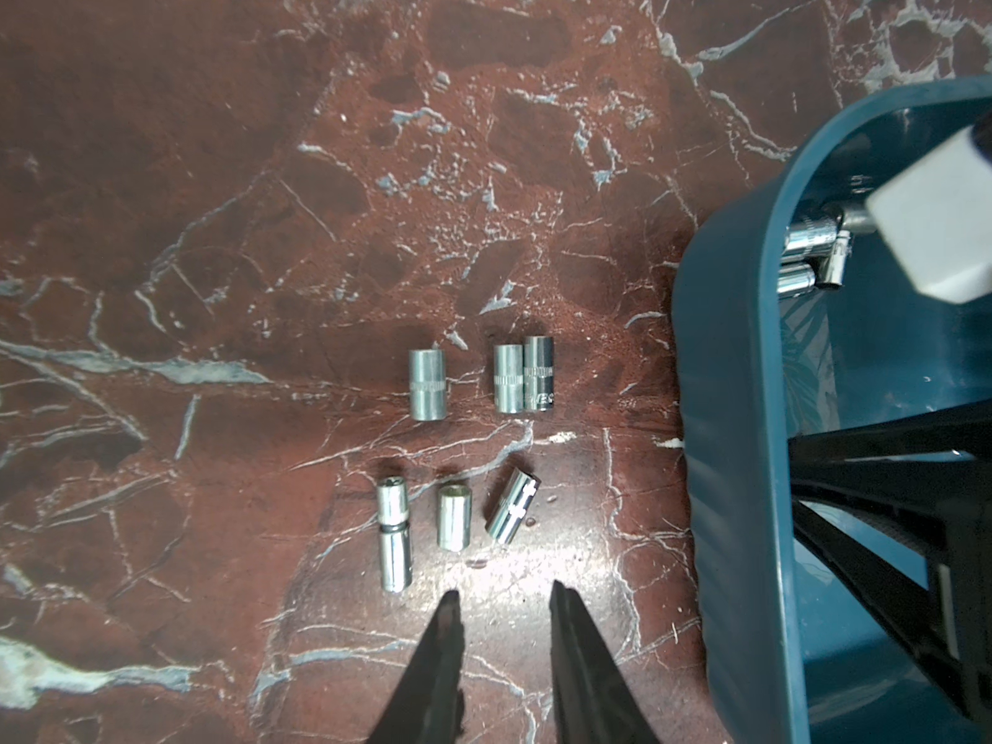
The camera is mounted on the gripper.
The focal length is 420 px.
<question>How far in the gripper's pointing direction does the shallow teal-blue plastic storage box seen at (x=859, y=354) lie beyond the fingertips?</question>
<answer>10.8 centimetres</answer>
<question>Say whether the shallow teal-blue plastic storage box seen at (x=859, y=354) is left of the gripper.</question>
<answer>nope</answer>
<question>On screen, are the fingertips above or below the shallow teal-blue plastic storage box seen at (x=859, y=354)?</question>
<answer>below</answer>
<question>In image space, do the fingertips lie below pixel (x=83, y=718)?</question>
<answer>nope</answer>
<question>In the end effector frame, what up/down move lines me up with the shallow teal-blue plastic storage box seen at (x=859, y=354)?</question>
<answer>up: 0.9 centimetres</answer>
